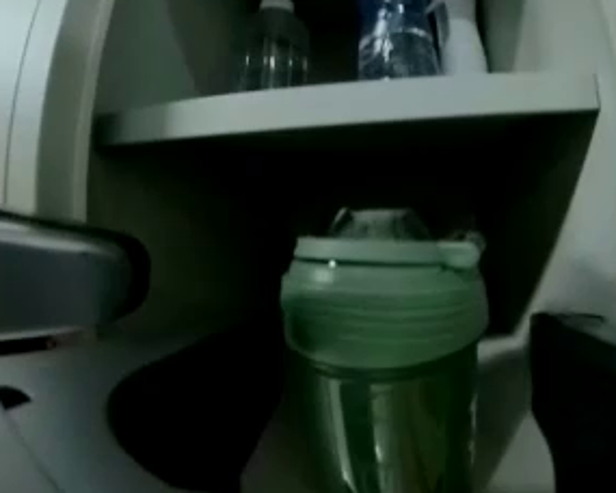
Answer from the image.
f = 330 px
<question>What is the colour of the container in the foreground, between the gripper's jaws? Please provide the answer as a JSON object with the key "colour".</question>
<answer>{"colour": "green"}</answer>
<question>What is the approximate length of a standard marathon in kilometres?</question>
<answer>A standard marathon is approximately 42.2 kilometres long.</answer>
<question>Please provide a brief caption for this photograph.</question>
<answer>Lidded container before a dim shelving unit</answer>
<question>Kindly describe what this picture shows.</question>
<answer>A green container with a lid stands between the dark jaws of a gripper, in front of a pale shelving unit with several bottles on its upper shelf.</answer>
<question>Give the depth of the horizontal shelf located at column 349, row 107 relative to the camera. A rough figure will do.</question>
<answer>6 inches.</answer>
<question>From the viewpoint of this shot, is the spot at pixel column 593, row 44 under 3 inches away?</question>
<answer>No.</answer>
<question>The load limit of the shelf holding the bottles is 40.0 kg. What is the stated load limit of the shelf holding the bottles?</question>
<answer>The stated load limit of the shelf is 40.0 kg.</answer>
<question>Seen from the camera, which is farther off, the spot at pixel column 165, row 11 or the spot at pixel column 483, row 11?</question>
<answer>The spot at pixel column 483, row 11.</answer>
